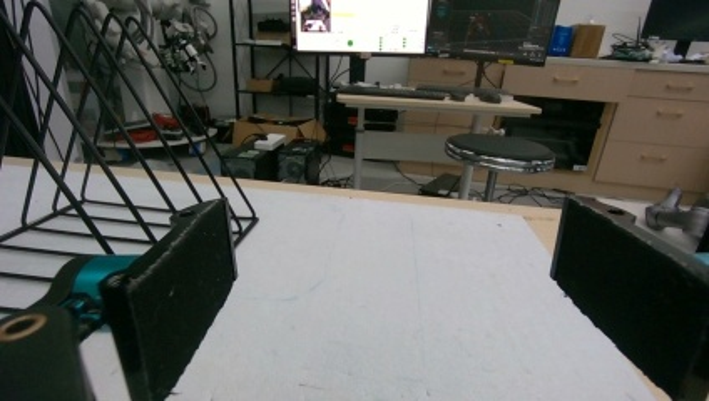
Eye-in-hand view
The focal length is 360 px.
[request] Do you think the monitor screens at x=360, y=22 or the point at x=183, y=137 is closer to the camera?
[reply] the monitor screens at x=360, y=22
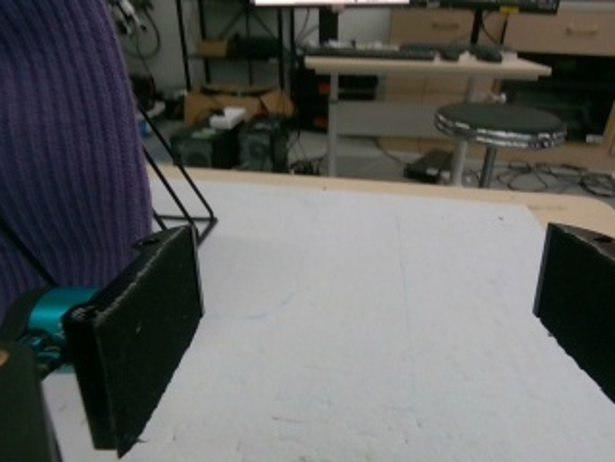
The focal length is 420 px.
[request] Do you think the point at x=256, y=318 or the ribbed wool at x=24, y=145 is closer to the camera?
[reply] the ribbed wool at x=24, y=145
